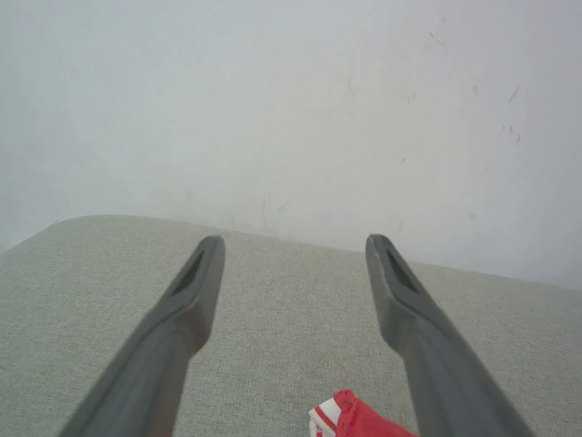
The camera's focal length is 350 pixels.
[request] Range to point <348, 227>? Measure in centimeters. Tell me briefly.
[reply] The depth of point <348, 227> is 69.0cm.
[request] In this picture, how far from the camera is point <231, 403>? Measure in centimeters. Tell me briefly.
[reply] Along the camera's viewing axis, point <231, 403> is 25.9cm out.
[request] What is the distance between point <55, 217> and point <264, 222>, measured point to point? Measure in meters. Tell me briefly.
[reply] Point <55, 217> and point <264, 222> are 0.458m apart.
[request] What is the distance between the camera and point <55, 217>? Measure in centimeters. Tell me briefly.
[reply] From where the picture was taken, point <55, 217> is about 76.9cm away.
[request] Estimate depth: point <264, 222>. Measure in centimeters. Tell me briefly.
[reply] Seen from the camera, point <264, 222> lies at a depth of 71.0cm.
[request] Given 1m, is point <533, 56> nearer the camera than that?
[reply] Yes.
